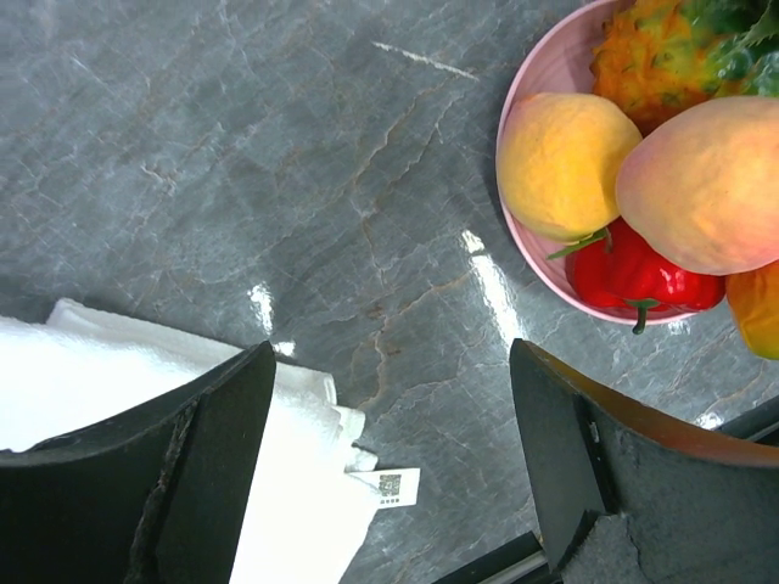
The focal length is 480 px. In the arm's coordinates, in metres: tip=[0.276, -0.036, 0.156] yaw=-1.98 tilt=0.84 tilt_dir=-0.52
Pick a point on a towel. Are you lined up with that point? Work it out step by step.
Towel: pixel (74, 370)
Spot straight below the gripper: (364, 313)
Offset right in the picture ≈ -0.144 m
Offset up in the picture ≈ -0.021 m
Picture right, in the arm's axes = (cos(yaw), sin(yaw)) = (cos(-1.98), sin(-1.98)) = (-0.398, -0.917)
Picture up, in the arm's axes = (-sin(yaw), cos(yaw)) = (0.917, -0.398)
Move = offset right · picture right + offset up · picture up = -0.144 · (-0.398, -0.917) + (-0.021) · (0.917, -0.398) = (0.038, 0.140) m
Target = tip + move = (0.276, -0.036) + (0.038, 0.140) = (0.314, 0.104) m
Distance to move = √(0.038² + 0.140²) = 0.145 m
Lined up (within 0.02 m)? 0.145 ≥ 0.02, so no
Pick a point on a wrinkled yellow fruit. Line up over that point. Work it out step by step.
Wrinkled yellow fruit: pixel (564, 146)
Spot straight below the gripper: (364, 313)
Offset right in the picture ≈ 0.091 m
Offset up in the picture ≈ 0.085 m
Picture right, in the arm's axes = (cos(yaw), sin(yaw)) = (cos(-1.98), sin(-1.98)) = (-0.398, -0.917)
Picture up, in the arm's axes = (-sin(yaw), cos(yaw)) = (0.917, -0.398)
Move = offset right · picture right + offset up · picture up = 0.091 · (-0.398, -0.917) + 0.085 · (0.917, -0.398) = (0.042, -0.117) m
Target = tip + move = (0.276, -0.036) + (0.042, -0.117) = (0.318, -0.153) m
Distance to move = √(0.042² + (-0.117)²) = 0.124 m
Lined up already (within 0.02 m)? 0.124 ≥ 0.02, so no
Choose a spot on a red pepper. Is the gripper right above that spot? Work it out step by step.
Red pepper: pixel (617, 270)
Spot straight below the gripper: (364, 313)
Offset right in the picture ≈ 0.135 m
Offset up in the picture ≈ 0.026 m
Picture right, in the arm's axes = (cos(yaw), sin(yaw)) = (cos(-1.98), sin(-1.98)) = (-0.398, -0.917)
Picture up, in the arm's axes = (-sin(yaw), cos(yaw)) = (0.917, -0.398)
Move = offset right · picture right + offset up · picture up = 0.135 · (-0.398, -0.917) + 0.026 · (0.917, -0.398) = (-0.030, -0.134) m
Target = tip + move = (0.276, -0.036) + (-0.030, -0.134) = (0.246, -0.170) m
Distance to move = √((-0.030)² + (-0.134)²) = 0.137 m
Lined up (within 0.02 m)? 0.137 ≥ 0.02, so no
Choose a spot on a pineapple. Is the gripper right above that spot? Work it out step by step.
Pineapple: pixel (672, 55)
Spot straight below the gripper: (364, 313)
Offset right in the picture ≈ 0.138 m
Offset up in the picture ≈ 0.125 m
Picture right, in the arm's axes = (cos(yaw), sin(yaw)) = (cos(-1.98), sin(-1.98)) = (-0.398, -0.917)
Picture up, in the arm's axes = (-sin(yaw), cos(yaw)) = (0.917, -0.398)
Move = offset right · picture right + offset up · picture up = 0.138 · (-0.398, -0.917) + 0.125 · (0.917, -0.398) = (0.060, -0.176) m
Target = tip + move = (0.276, -0.036) + (0.060, -0.176) = (0.336, -0.212) m
Distance to move = √(0.060² + (-0.176)²) = 0.186 m
Lined up (within 0.02 m)? 0.186 ≥ 0.02, so no
